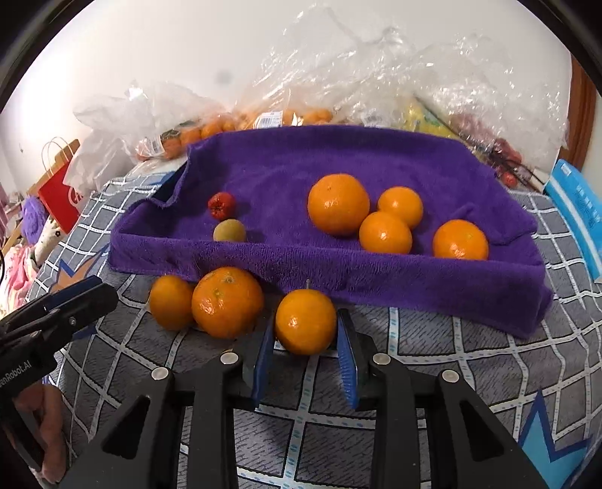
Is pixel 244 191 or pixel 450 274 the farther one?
pixel 244 191

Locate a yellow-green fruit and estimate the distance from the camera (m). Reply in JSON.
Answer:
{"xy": [230, 230], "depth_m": 0.156}

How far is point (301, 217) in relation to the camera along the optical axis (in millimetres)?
186

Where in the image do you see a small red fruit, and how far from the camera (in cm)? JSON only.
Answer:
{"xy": [222, 205], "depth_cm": 18.2}

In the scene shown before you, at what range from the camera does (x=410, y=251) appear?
0.151 meters

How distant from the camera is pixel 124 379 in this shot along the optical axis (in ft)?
0.326

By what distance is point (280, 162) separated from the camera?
0.839ft

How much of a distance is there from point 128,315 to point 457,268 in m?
0.222

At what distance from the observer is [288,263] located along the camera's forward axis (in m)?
0.121

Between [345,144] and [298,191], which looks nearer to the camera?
[298,191]

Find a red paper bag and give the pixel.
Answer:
(62, 196)

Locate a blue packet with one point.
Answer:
(579, 211)

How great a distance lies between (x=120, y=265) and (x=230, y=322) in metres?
0.143

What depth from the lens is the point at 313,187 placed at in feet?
0.518

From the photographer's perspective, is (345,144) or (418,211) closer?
(418,211)

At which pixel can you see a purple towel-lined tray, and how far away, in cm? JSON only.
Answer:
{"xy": [376, 275], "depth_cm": 11.5}

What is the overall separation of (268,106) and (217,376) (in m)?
0.379

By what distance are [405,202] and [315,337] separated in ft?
0.364

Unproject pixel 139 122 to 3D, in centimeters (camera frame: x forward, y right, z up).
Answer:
(22.9, -24.2, 19.4)

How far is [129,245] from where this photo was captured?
145 millimetres

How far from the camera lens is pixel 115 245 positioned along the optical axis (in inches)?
5.95

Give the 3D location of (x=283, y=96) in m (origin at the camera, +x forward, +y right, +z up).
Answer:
(0.301, -0.036, 0.252)
